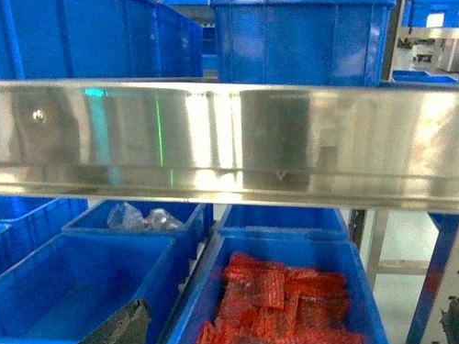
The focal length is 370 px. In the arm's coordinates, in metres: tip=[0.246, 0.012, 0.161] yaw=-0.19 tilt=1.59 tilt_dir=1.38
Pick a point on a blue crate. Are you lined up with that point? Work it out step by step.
Blue crate: at (14, 38)
Spot straight below the gripper: below the image
Error right in the image ~ -0.264 m
Error up in the image ~ 0.338 m
Image right, in the arm's axes = (cos(yaw), sin(yaw)) = (cos(-0.19), sin(-0.19)) = (0.982, -0.189)
Image up, in the arm's axes = (-sin(yaw), cos(yaw)) = (0.189, 0.982)
Move = error right * image right + error up * image up = -0.264 * (0.982, -0.189) + 0.338 * (0.189, 0.982) = (-0.195, 0.382) m
New position = tip + move = (0.246, 0.012) + (-0.195, 0.382) = (0.051, 0.394) m
Distance to move = sqrt((-0.195)**2 + 0.382**2) = 0.429 m
Lined up (within 0.02 m)? 0.429 >= 0.02, so no
